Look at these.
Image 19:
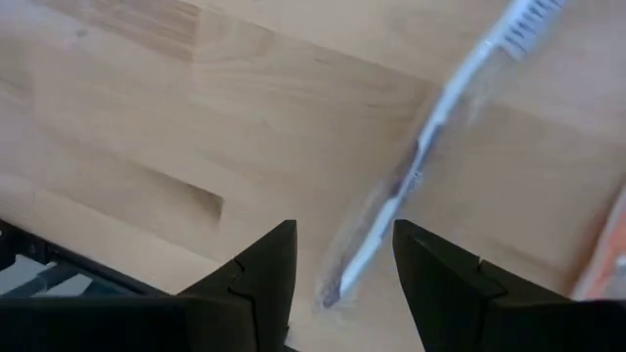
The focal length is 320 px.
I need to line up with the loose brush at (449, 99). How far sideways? Right by 4.9 cm
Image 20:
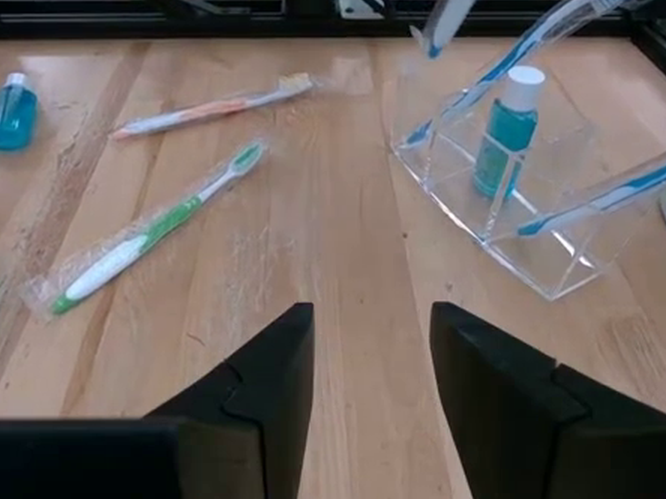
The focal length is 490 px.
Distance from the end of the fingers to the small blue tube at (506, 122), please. 24.2 cm
